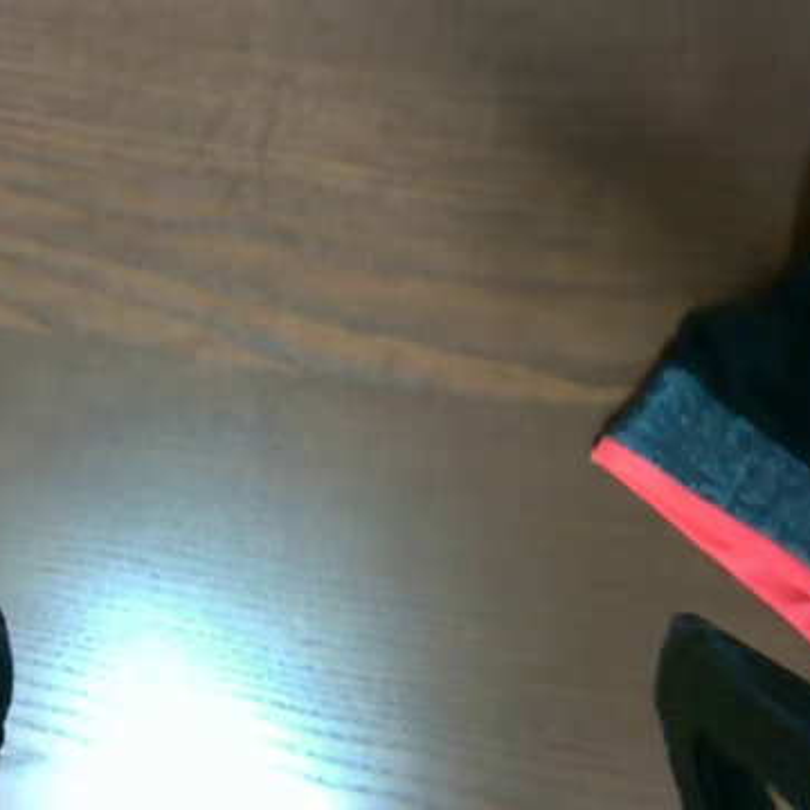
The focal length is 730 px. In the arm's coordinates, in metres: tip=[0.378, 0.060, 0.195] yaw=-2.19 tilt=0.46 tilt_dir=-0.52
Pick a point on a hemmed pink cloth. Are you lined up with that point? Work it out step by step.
Hemmed pink cloth: pixel (786, 583)
Spot straight below the gripper: (359, 503)
Error right in the picture ≈ 0.167 m
Error up in the picture ≈ -0.027 m
Picture right, in the arm's axes = (cos(yaw), sin(yaw)) = (cos(-2.19), sin(-2.19)) = (-0.580, -0.814)
Picture up, in the arm's axes = (-sin(yaw), cos(yaw)) = (0.814, -0.580)
Move = error right × picture right + error up × picture up = 0.167 × (-0.580, -0.814) + (-0.027) × (0.814, -0.580) = (-0.119, -0.120) m
Target = tip + move = (0.378, 0.060) + (-0.119, -0.120) = (0.259, -0.060) m
Length of the move = √((-0.119)² + (-0.120)²) = 0.169 m
Lined up (within 0.02 m)? 0.169 ≥ 0.02, so no
